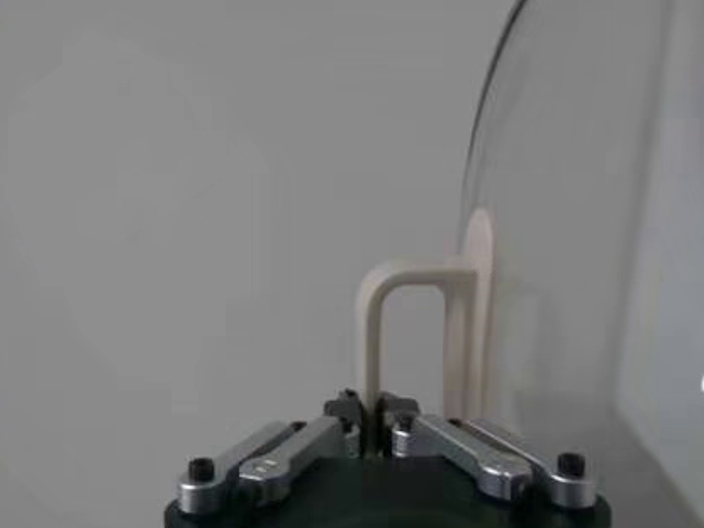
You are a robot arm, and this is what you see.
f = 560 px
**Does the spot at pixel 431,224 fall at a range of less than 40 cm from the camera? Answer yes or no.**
No

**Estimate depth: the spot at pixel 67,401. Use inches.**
About 23.7 in

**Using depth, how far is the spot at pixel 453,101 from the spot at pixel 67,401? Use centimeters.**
About 51.2 cm

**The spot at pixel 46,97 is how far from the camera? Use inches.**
About 20.5 in

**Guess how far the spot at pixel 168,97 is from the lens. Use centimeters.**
About 51.8 cm

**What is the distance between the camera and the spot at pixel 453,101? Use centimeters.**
About 50.5 cm

